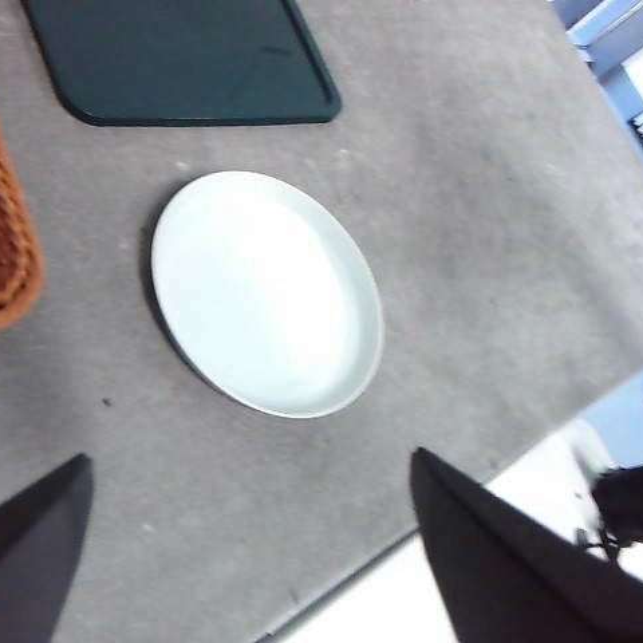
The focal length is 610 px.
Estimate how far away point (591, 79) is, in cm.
93.9
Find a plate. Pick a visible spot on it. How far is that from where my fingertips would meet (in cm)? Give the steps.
Where the fingertips would meet: pixel (258, 468), depth ≈ 12.3 cm
Plate: pixel (267, 290), depth ≈ 44.0 cm
Forward = object depth − fingertip depth = 44.0 − 12.3 = 31.7 cm
Right of the fingertips ≈ 0.9 cm
Down from the fingertips ≈ -5.3 cm
Straight-line distance = √(forward² + right² + down²) = √(31.7² + 0.9² + (-5.3)²) = 32.2 cm
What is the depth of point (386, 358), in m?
0.48
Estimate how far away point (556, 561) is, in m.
0.08
